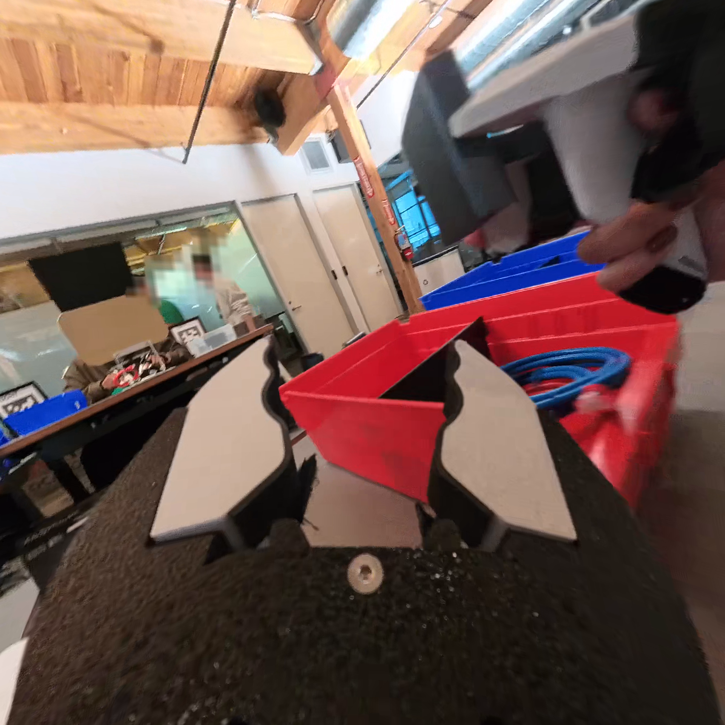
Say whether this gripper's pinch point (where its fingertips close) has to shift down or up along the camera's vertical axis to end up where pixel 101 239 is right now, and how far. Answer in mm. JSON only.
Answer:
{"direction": "up", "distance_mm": 1257}

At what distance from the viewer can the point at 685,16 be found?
92 millimetres

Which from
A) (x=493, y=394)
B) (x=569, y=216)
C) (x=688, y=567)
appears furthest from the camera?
(x=569, y=216)

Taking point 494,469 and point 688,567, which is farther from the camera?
point 688,567

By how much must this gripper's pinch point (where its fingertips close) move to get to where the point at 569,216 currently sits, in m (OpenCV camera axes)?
(0.116, -0.073, 0.028)

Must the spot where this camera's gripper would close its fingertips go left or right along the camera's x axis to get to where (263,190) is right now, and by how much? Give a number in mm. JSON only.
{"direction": "left", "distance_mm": 1345}

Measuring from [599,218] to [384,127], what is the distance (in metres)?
5.61

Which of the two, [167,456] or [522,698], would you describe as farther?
[167,456]

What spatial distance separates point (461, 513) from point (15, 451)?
1682 millimetres

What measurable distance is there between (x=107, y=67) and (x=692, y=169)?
14.286ft

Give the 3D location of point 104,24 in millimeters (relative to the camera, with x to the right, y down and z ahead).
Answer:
(-1768, -2314, 2084)

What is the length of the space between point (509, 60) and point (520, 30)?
29.0 cm

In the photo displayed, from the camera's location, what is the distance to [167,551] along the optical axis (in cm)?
5.6

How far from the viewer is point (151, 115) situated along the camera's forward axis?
3280mm

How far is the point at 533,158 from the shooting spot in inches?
6.41

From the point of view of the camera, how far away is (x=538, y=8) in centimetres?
367.8

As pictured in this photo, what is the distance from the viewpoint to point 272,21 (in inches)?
113.20

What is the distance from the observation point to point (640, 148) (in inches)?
4.39

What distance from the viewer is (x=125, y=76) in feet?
9.34

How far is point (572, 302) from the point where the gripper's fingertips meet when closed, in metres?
0.23

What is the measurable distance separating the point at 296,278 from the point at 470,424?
4.64m

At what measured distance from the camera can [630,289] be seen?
161 mm

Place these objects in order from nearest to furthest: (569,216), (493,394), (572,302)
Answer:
1. (493,394)
2. (569,216)
3. (572,302)

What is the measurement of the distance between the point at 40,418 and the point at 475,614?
2.00 m

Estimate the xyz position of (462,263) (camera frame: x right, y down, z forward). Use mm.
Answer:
(1579, -1567, 4808)

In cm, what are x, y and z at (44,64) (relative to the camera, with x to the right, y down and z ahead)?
(-258.4, -241.8, 247.0)
